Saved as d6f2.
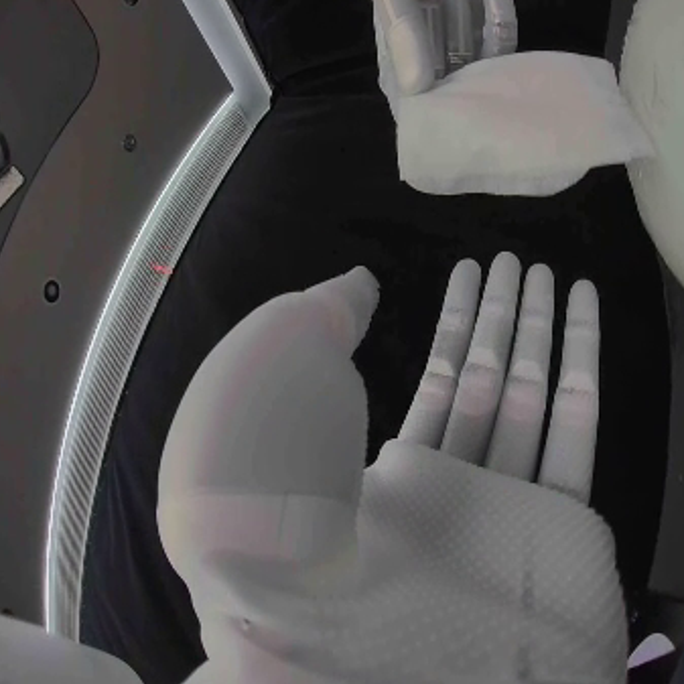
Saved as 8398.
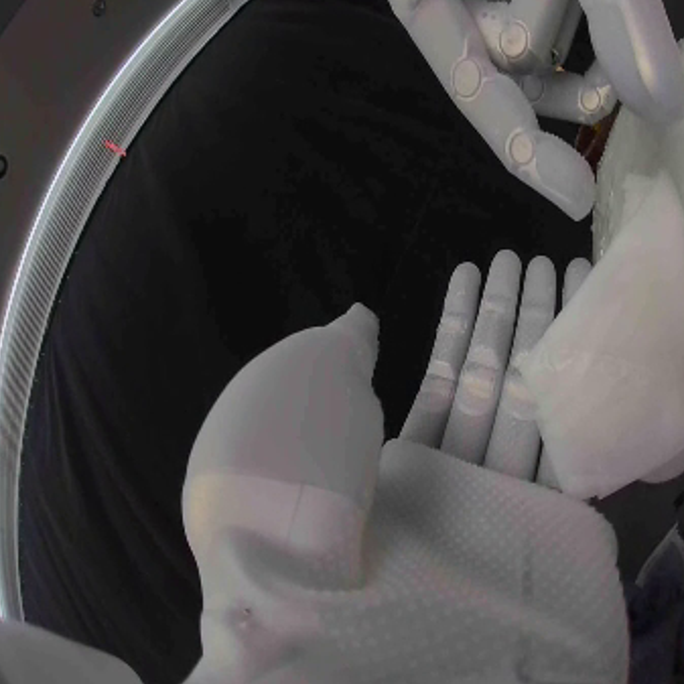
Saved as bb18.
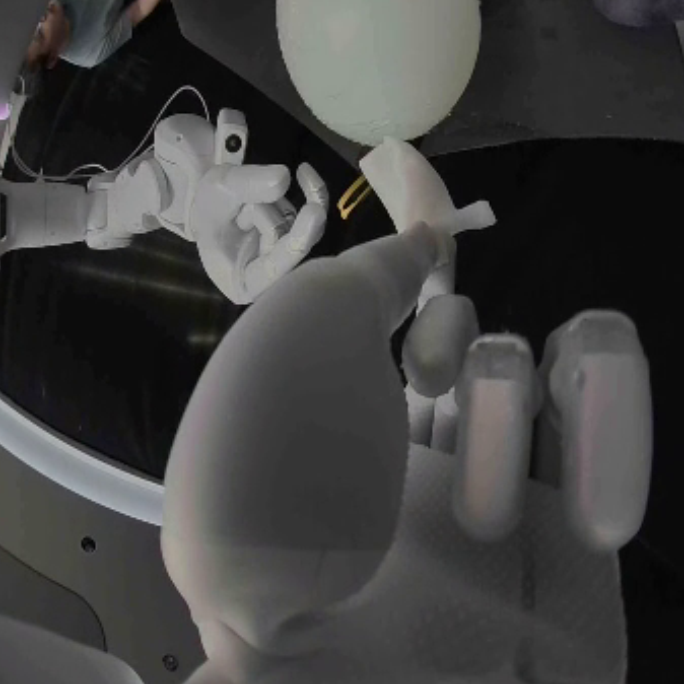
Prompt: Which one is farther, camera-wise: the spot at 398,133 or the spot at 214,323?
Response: spot at 214,323

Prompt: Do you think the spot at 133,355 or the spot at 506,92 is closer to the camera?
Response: spot at 506,92

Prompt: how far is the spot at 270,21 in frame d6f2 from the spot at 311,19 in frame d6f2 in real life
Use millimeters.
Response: 216

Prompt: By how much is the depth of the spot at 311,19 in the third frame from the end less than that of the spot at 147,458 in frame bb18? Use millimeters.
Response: 270

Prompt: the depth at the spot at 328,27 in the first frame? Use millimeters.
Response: 816

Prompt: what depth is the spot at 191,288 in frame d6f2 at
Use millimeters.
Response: 1024

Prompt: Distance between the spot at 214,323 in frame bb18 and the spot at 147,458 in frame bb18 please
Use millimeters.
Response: 619

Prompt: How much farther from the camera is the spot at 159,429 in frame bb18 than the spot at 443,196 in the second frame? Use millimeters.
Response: 496

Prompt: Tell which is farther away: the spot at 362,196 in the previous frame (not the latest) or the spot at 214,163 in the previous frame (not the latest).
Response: spot at 214,163 in the previous frame (not the latest)

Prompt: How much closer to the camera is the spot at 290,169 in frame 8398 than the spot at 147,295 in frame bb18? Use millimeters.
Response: 270

